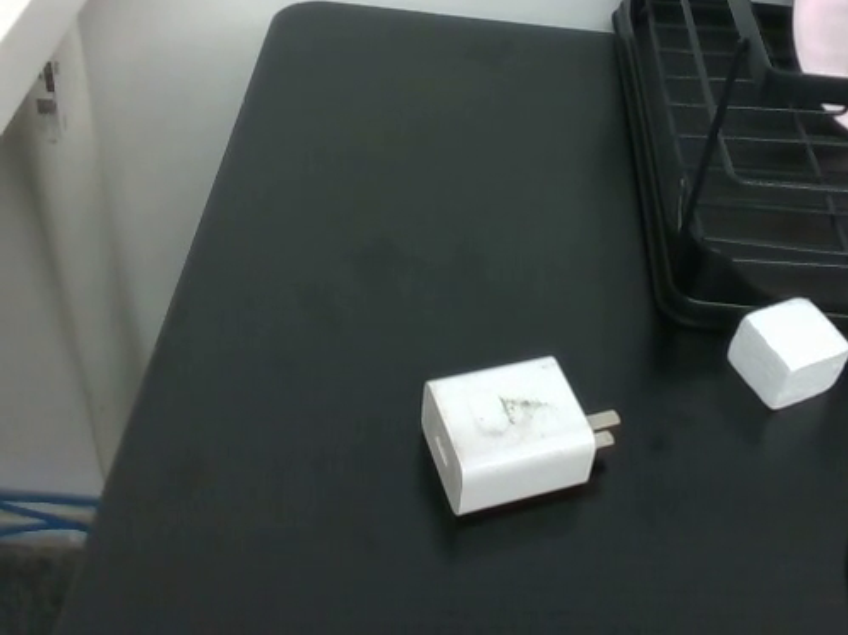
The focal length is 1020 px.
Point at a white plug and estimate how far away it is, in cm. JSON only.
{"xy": [507, 430], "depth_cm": 37.0}
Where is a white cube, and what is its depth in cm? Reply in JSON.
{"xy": [787, 350], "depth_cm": 42.6}
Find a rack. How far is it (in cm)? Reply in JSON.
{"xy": [768, 202], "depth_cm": 53.2}
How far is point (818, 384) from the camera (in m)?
0.44
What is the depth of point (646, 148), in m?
0.55
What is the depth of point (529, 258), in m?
0.49
